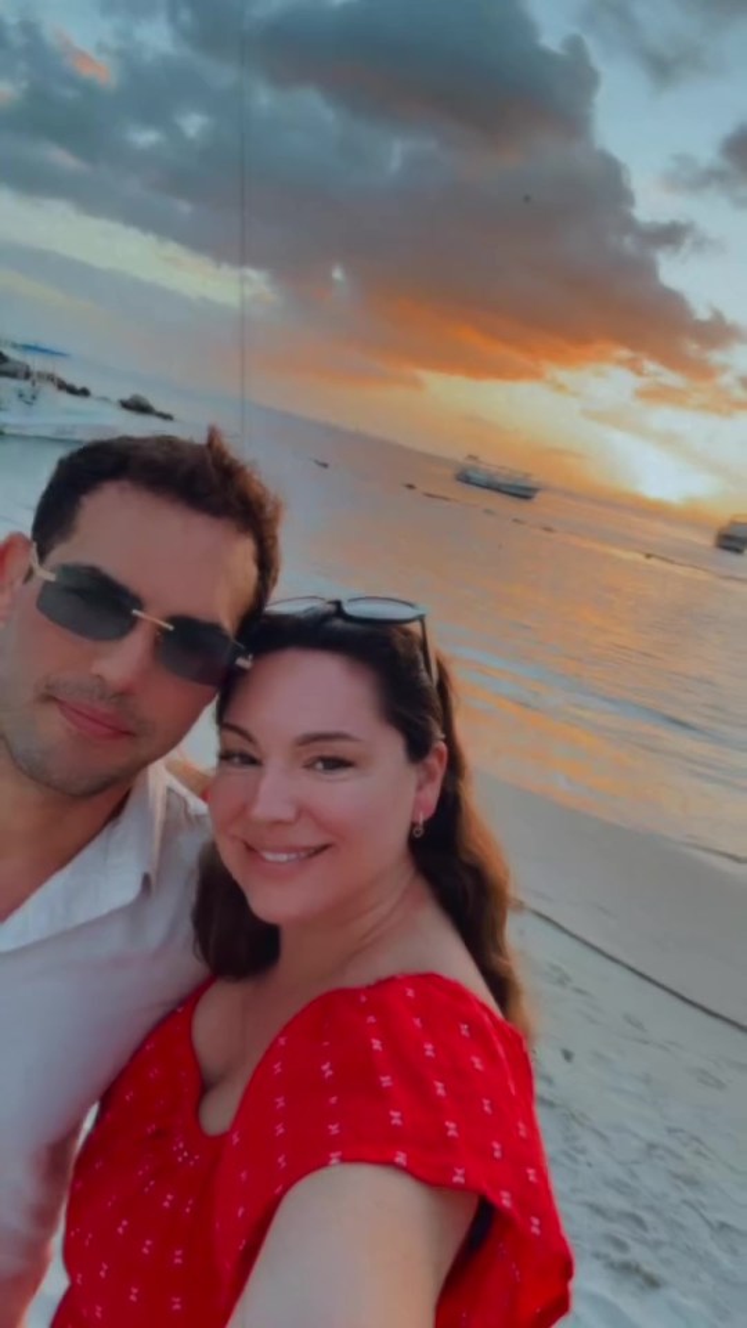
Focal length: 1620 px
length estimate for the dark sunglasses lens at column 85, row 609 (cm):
5.8
